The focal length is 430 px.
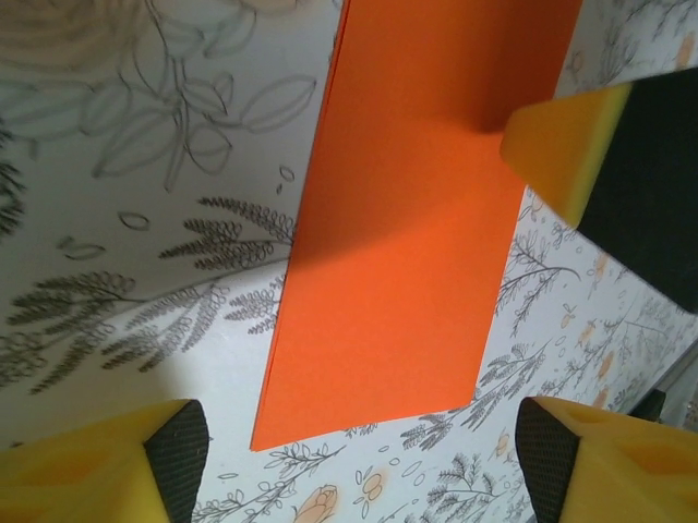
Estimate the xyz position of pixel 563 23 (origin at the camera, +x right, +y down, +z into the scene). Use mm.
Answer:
(75, -85, 150)

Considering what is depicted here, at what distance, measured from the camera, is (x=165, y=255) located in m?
0.09

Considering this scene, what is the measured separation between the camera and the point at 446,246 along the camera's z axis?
0.478ft

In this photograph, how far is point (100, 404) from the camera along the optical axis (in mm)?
89

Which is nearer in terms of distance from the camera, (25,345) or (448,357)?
(25,345)

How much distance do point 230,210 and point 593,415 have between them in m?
0.08

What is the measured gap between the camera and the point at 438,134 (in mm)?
127

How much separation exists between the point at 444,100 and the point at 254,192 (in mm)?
65

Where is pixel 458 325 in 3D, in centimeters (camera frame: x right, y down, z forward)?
(4.1, 2.5, 16.6)

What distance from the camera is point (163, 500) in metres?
0.07

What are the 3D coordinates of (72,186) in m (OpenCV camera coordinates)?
(-0.050, -0.013, 0.074)

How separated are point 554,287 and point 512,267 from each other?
1.86 inches

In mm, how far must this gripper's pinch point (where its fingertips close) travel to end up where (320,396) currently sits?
38

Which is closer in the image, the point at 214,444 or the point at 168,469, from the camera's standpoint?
the point at 168,469

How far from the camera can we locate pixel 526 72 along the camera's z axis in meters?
0.14

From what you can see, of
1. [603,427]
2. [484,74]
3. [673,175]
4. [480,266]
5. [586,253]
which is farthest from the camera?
[586,253]

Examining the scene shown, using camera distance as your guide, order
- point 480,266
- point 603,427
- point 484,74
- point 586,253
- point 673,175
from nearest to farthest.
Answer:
point 603,427 < point 673,175 < point 484,74 < point 480,266 < point 586,253

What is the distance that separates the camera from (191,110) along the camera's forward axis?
83 mm

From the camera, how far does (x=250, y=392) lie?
11.2 centimetres

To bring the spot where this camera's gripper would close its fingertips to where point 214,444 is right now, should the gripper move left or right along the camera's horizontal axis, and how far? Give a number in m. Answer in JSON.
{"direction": "left", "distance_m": 0.038}

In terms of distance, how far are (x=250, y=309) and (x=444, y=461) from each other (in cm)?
13.5

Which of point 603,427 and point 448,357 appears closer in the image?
point 603,427

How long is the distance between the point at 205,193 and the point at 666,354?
1.616 feet

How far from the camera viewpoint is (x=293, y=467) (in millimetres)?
131

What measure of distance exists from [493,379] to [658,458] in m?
0.13

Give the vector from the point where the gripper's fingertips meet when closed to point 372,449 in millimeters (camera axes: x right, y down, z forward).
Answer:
(5, 34, 61)

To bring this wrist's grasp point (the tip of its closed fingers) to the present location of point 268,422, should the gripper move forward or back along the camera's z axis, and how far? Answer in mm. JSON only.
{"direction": "forward", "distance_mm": 25}
